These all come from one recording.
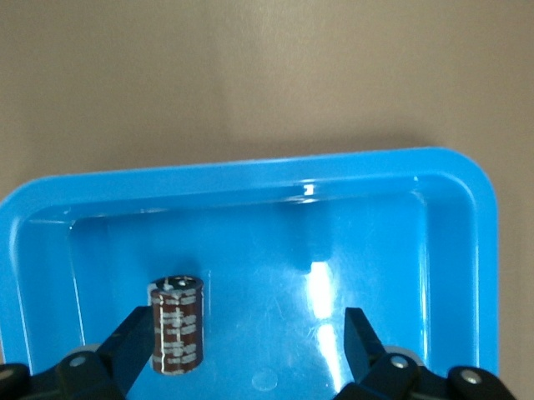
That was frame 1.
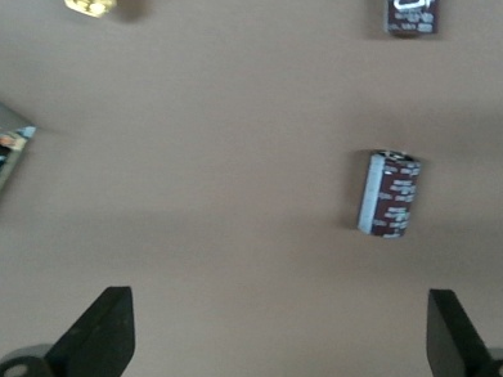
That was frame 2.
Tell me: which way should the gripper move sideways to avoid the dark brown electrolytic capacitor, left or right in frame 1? Right
